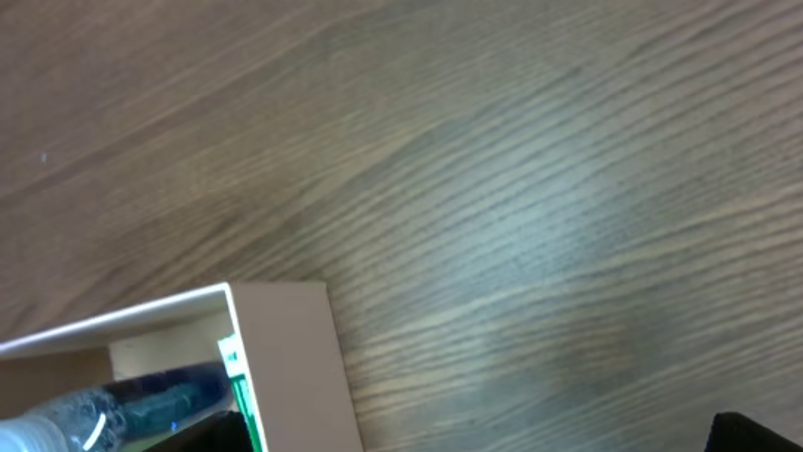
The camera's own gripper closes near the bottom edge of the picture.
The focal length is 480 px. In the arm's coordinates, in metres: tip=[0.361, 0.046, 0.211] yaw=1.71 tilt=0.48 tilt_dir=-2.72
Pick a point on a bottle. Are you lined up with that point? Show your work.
Bottle: at (61, 442)
Going straight down, the gripper lands at: (520, 330)
Offset right in the picture ≈ -0.222 m
Offset up in the picture ≈ -0.051 m
Picture right, in the arm's axes = (cos(yaw), sin(yaw)) = (cos(1.71), sin(1.71)) = (-0.139, 0.990)
Picture up, in the arm's axes = (-sin(yaw), cos(yaw)) = (-0.990, -0.139)
Move = offset right × picture right + offset up × picture up = -0.222 × (-0.139, 0.990) + (-0.051) × (-0.990, -0.139) = (0.081, -0.213) m
Goal = tip + move = (0.361, 0.046) + (0.081, -0.213) = (0.442, -0.167) m
Length of the move = √(0.081² + (-0.213)²) = 0.228 m
Lined up (within 0.02 m)? 0.228 ≥ 0.02, so no
